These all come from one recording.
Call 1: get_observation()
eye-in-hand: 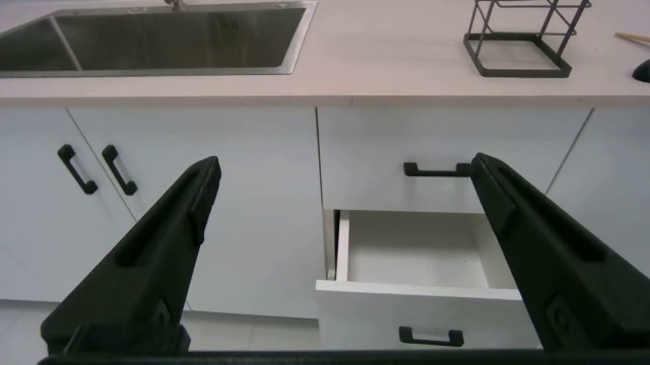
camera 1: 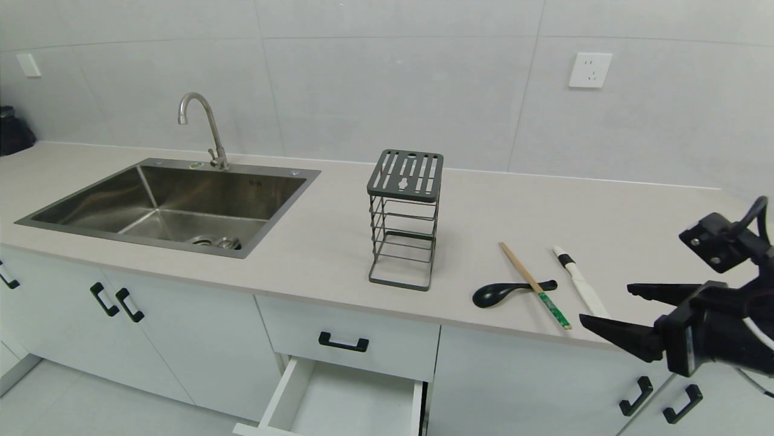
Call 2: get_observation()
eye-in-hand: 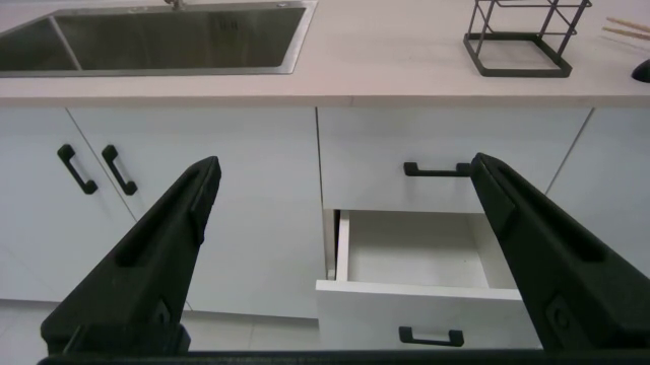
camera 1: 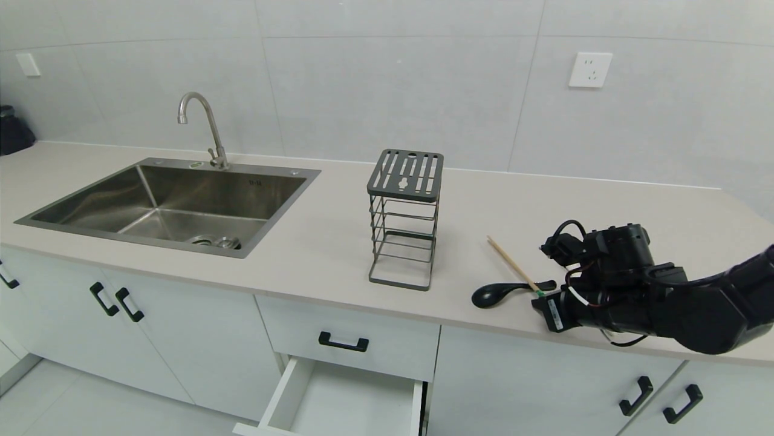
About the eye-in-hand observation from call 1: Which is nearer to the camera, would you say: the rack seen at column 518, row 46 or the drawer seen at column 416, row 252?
the rack

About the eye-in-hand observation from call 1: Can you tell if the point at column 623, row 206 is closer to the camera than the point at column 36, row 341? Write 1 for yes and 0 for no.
1

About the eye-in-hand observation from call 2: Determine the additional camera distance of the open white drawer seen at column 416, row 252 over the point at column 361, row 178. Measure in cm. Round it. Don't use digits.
nineteen centimetres

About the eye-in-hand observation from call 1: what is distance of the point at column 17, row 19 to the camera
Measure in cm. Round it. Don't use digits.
eighty-five centimetres

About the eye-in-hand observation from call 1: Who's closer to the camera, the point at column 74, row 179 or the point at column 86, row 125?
the point at column 86, row 125

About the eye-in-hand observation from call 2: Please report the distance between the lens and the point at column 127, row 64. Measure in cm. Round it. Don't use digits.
ninety-two centimetres

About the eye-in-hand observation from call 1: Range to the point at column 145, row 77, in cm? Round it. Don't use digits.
fifty-two centimetres

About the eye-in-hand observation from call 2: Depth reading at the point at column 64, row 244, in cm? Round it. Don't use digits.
seventy-seven centimetres

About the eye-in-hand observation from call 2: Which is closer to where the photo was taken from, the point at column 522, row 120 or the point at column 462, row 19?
the point at column 522, row 120

